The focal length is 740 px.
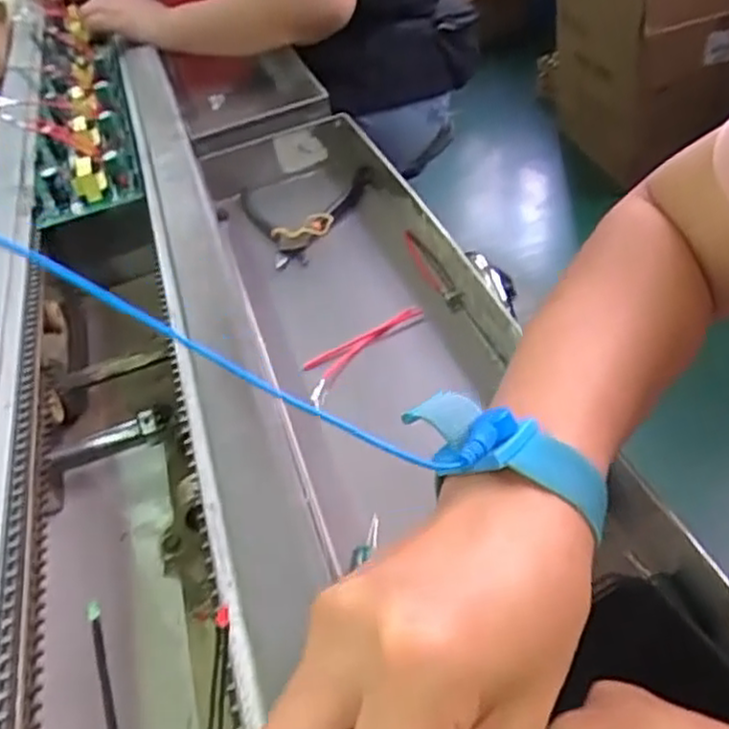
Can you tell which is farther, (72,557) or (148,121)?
(148,121)

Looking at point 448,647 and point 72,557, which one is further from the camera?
point 72,557

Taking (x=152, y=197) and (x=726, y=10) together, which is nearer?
(x=152, y=197)

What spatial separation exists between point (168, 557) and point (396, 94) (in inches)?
32.05

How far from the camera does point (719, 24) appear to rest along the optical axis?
1.641m

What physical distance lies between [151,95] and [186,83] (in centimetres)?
30.8

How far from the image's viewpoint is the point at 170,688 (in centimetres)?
42.9

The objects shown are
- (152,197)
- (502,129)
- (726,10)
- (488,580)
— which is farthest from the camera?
(502,129)

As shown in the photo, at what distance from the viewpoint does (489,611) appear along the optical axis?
200 mm

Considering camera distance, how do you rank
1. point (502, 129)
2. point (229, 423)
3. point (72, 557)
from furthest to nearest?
point (502, 129) > point (72, 557) > point (229, 423)

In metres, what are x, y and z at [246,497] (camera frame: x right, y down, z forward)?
(-0.060, 0.068, 0.380)

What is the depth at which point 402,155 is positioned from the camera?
4.016 feet

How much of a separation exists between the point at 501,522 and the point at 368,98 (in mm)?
928

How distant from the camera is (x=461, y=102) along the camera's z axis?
6.473ft

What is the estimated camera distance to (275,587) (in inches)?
13.03

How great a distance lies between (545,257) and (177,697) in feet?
5.296

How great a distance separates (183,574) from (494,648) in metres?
0.329

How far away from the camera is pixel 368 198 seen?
68.0cm

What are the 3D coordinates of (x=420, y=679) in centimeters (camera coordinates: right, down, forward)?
(1.4, 7.7, 18.3)

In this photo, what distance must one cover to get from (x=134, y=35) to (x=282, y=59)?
207mm

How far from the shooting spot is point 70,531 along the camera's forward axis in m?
0.529

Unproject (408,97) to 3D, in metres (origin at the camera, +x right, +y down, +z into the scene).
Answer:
(0.066, -0.399, 1.102)

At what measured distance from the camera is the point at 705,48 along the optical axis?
5.441 ft
